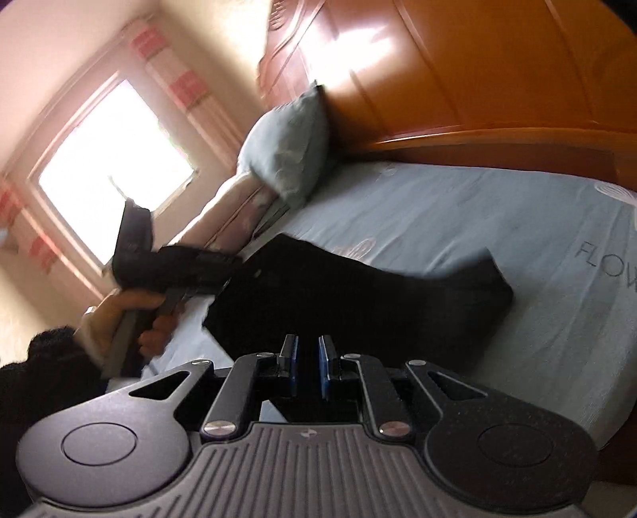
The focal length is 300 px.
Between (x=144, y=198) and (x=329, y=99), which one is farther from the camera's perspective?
(x=144, y=198)

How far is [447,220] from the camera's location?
37.7cm

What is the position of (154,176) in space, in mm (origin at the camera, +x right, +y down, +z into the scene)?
(-1437, -912, 2371)

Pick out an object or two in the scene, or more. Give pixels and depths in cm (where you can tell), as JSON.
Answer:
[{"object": "grey-blue pillow", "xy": [287, 147], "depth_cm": 87.6}, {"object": "bright window", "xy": [107, 167]}, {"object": "black knit garment", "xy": [339, 290]}, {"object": "light blue bed sheet", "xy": [477, 222], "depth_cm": 33.0}]

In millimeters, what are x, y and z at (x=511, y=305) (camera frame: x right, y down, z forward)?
(183, 27, 223)

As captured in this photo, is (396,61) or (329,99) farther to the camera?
(329,99)

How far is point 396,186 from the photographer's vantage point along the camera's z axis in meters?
0.572

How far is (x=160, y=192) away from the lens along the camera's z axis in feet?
7.986

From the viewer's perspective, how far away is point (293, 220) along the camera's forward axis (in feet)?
2.817

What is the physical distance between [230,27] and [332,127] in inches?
44.89

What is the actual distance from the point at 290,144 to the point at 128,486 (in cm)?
94.6

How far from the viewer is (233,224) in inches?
41.68

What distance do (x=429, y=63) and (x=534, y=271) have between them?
363mm

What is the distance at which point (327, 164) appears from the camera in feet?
3.174

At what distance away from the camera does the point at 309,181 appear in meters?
0.919

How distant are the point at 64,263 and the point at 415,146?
2959mm

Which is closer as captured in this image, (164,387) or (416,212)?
(164,387)

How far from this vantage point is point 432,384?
0.239 ft
